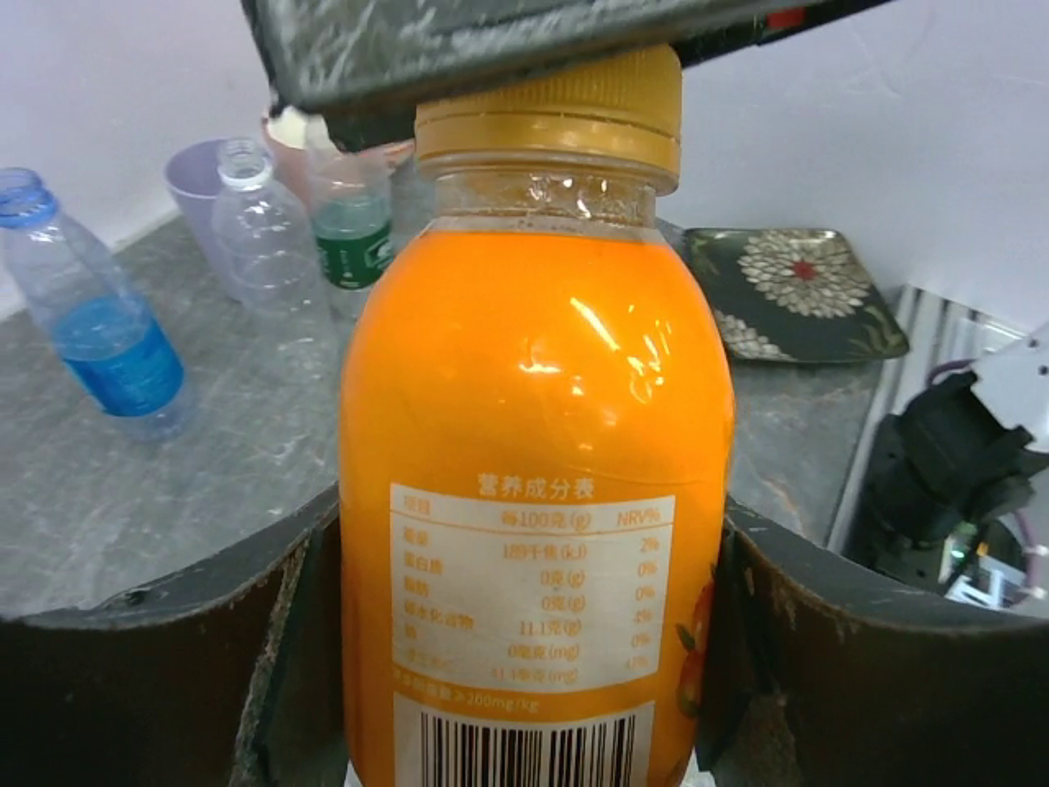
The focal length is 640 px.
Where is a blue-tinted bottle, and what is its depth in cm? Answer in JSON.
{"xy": [82, 299], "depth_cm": 39.1}
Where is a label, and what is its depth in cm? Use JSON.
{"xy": [354, 263], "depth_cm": 54.2}
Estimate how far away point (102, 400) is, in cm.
44.9
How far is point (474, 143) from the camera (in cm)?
8.6
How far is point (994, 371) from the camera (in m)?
0.397
